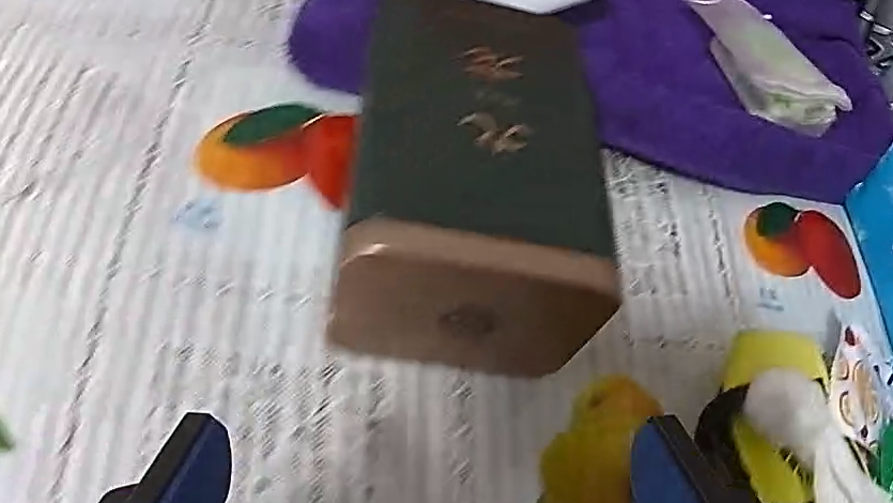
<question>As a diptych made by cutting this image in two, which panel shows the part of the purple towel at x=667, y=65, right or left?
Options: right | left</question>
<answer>right</answer>
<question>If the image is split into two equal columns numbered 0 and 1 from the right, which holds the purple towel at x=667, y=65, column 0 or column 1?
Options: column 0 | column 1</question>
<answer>column 0</answer>
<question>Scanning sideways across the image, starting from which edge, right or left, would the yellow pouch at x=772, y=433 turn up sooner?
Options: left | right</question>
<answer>right</answer>
